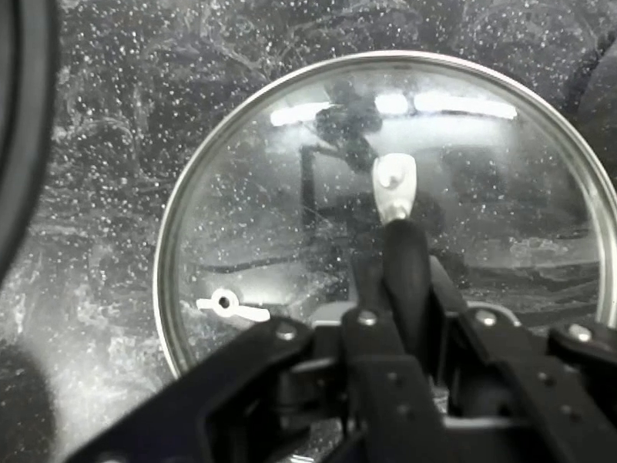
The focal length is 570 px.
the spot at (x=546, y=98) depth from viewpoint	11.4 in
range to the spot at (x=360, y=380)	3.9 in
deeper object, the spot at (x=197, y=59) vs the spot at (x=192, y=462)	the spot at (x=197, y=59)
sensor-to-spot at (x=394, y=246) distance	6.3 in
viewer distance to the spot at (x=48, y=337)	12.6 in
